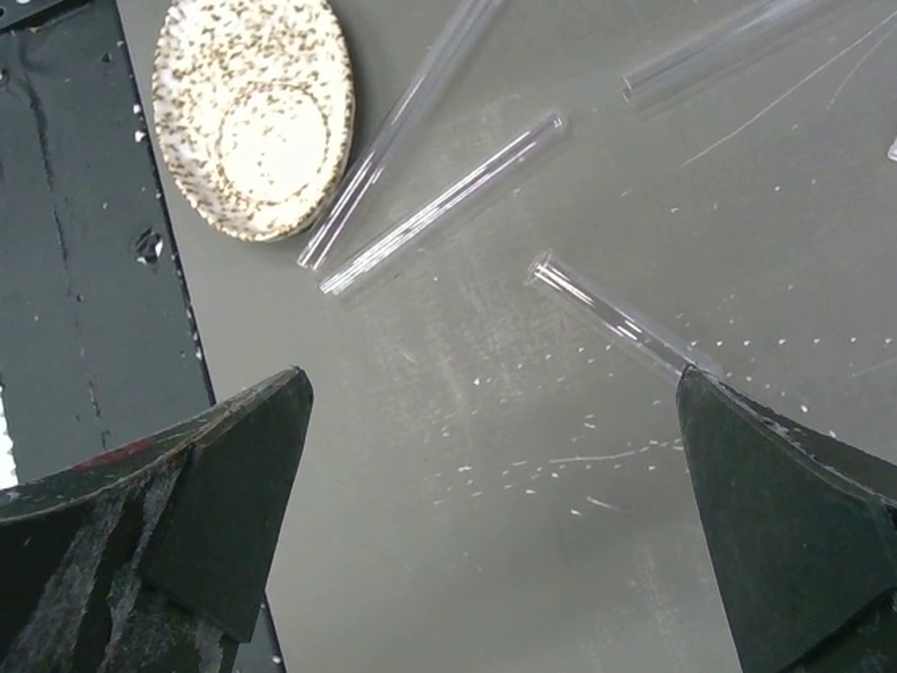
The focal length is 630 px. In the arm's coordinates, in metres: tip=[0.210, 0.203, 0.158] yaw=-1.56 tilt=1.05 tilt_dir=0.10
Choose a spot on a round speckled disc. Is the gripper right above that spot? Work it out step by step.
Round speckled disc: pixel (252, 83)
Going straight down, the gripper lands at: (541, 399)
Error right in the picture: about -0.157 m
Error up in the picture: about 0.170 m
Picture right, in the arm's axes = (cos(yaw), sin(yaw)) = (cos(-1.56), sin(-1.56)) = (0.011, -1.000)
Picture up, in the arm's axes = (-sin(yaw), cos(yaw)) = (1.000, 0.011)
Move = error right * picture right + error up * picture up = -0.157 * (0.011, -1.000) + 0.170 * (1.000, 0.011) = (0.168, 0.159) m
New position = tip + move = (0.210, 0.203) + (0.168, 0.159) = (0.378, 0.362) m
Length of the move = sqrt(0.168^2 + 0.159^2) = 0.231 m
Lined up (within 0.02 m)? 0.231 >= 0.02, so no
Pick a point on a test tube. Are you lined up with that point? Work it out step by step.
Test tube: pixel (468, 26)
Going straight down, the gripper lands at: (541, 399)
Error right in the picture: about -0.038 m
Error up in the picture: about 0.194 m
Picture right, in the arm's axes = (cos(yaw), sin(yaw)) = (cos(-1.56), sin(-1.56)) = (0.011, -1.000)
Picture up, in the arm's axes = (-sin(yaw), cos(yaw)) = (1.000, 0.011)
Move = error right * picture right + error up * picture up = -0.038 * (0.011, -1.000) + 0.194 * (1.000, 0.011) = (0.194, 0.040) m
New position = tip + move = (0.210, 0.203) + (0.194, 0.040) = (0.404, 0.243) m
Length of the move = sqrt(0.194^2 + 0.040^2) = 0.198 m
Lined up (within 0.02 m)? 0.198 >= 0.02, so no
